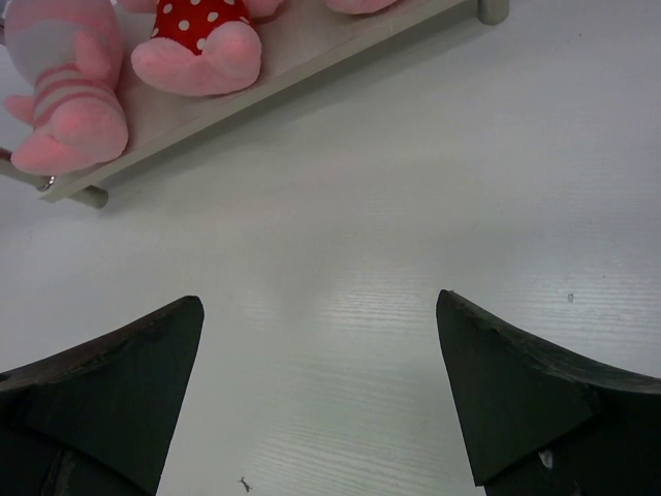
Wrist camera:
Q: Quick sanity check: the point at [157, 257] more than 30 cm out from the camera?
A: Yes
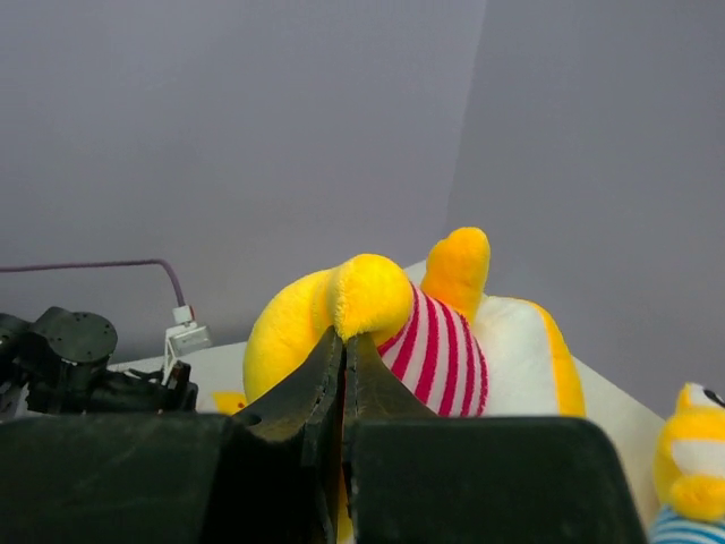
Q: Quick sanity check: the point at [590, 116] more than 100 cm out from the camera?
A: No
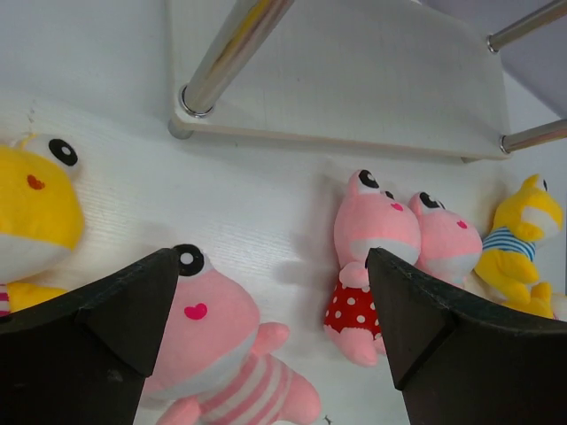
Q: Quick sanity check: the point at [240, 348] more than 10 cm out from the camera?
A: Yes
